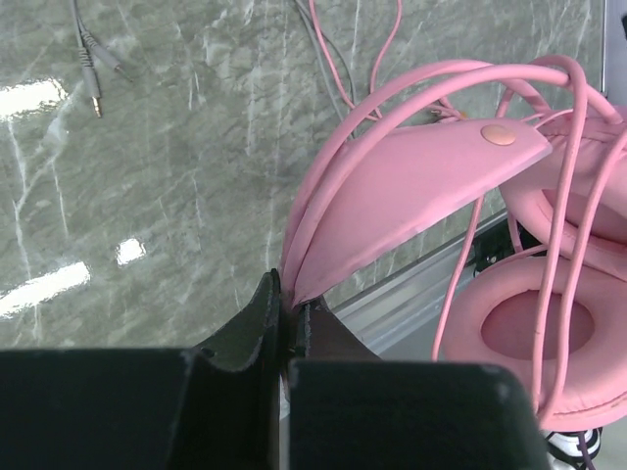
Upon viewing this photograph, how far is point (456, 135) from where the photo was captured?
13.2 centimetres

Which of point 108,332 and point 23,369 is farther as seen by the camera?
point 108,332

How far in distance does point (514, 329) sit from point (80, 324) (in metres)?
0.328

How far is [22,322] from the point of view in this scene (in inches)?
11.86

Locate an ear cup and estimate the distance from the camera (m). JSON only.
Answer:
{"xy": [519, 333], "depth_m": 0.200}

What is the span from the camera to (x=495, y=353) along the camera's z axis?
19.7cm

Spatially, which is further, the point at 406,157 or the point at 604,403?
the point at 604,403

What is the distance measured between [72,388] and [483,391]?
34 millimetres

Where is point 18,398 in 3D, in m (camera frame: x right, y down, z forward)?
(-0.024, 0.013, 0.031)

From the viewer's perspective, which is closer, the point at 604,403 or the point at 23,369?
the point at 23,369

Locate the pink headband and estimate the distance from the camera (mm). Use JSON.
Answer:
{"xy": [421, 181], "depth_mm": 122}

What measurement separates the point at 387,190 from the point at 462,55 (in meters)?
0.415

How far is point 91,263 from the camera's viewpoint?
315mm

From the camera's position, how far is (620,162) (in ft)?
0.499

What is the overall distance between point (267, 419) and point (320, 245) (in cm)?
6.1

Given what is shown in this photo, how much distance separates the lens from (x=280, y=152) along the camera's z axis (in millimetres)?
371

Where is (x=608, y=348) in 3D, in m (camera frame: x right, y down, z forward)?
(0.140, 0.052, 0.179)

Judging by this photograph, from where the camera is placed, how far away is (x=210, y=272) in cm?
36.6

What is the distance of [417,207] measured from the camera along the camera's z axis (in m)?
0.116
